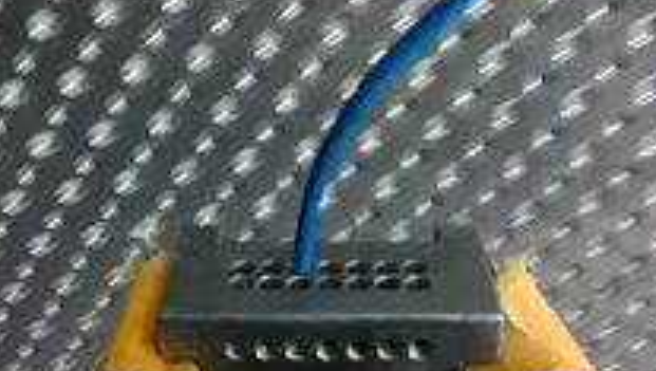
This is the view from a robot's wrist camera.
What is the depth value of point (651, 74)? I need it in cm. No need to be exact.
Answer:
27 centimeters
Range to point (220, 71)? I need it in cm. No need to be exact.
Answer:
27 centimeters
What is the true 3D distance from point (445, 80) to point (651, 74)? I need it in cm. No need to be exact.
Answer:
6 centimeters
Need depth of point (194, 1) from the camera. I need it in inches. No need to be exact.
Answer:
10 inches
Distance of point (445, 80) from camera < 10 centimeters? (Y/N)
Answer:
N
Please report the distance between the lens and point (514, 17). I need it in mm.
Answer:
258 millimeters
